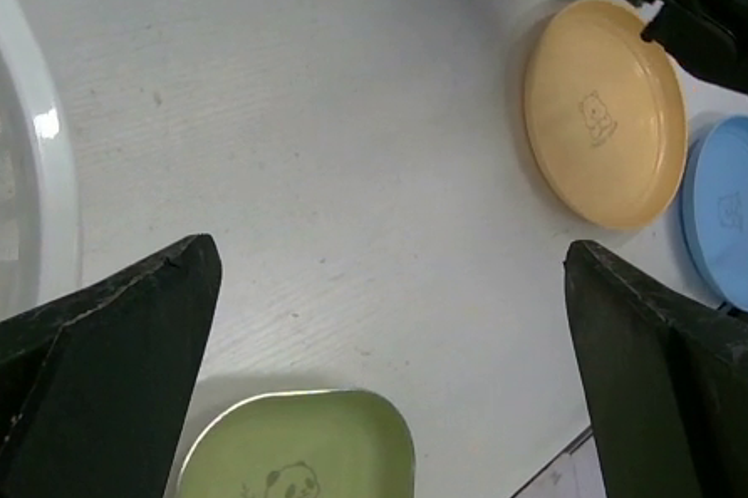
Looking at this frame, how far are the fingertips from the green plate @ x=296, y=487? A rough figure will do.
About 304 mm

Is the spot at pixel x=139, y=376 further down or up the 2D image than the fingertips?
Down

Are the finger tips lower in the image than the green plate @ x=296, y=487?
No

